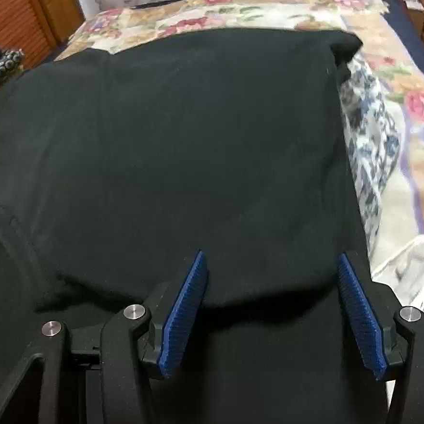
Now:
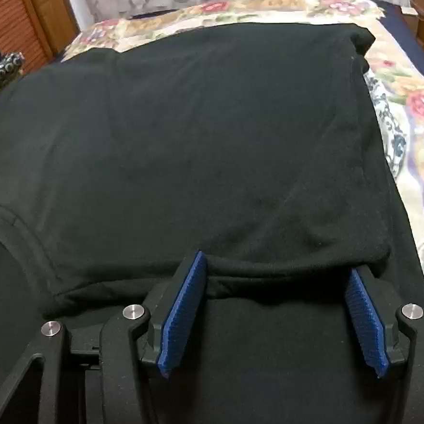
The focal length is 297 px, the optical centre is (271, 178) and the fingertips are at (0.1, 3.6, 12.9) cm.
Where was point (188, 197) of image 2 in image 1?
[161, 208]
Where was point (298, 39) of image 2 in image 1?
[280, 47]
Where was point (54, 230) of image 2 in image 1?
[46, 230]
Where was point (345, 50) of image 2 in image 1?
[323, 61]
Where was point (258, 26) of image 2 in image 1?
[243, 32]
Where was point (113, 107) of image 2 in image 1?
[102, 111]
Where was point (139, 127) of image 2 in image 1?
[125, 133]
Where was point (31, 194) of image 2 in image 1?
[26, 195]
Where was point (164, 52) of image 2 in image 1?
[153, 56]
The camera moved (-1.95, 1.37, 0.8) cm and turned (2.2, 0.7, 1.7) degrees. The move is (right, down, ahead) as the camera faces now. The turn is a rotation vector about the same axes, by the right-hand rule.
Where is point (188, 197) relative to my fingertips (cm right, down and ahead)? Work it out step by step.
Match in image 1: (161, 208)
Lens distortion: too large to triangulate
Estimated depth ≈ 14.3 cm
Right of the camera = (x - centre x) × depth / focal length = (188 - 271) × 14.3 / 297 = -4.0 cm
Down from the camera = (y - centre y) × depth / focal length = (197 - 178) × 14.3 / 297 = 0.9 cm
Offset = (right, down, depth) - fingertips = (-4.0, 0.9, 14.3) - (0.1, 3.6, 12.9) = (-4.1, -2.7, 1.4) cm
Would closing now pinch that exact spot? no
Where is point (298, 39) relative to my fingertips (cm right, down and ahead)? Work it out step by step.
Match in image 1: (280, 47)
Lens distortion: too large to triangulate
Estimated depth ≈ 22.0 cm
Right of the camera ≈ 2.2 cm
Down from the camera ≈ -11.2 cm
Offset = (right, down, depth) - fingertips = (2.2, -11.2, 22.0) - (0.1, 3.6, 12.9) = (2.1, -14.8, 9.1) cm
Would closing now pinch that exact spot? no
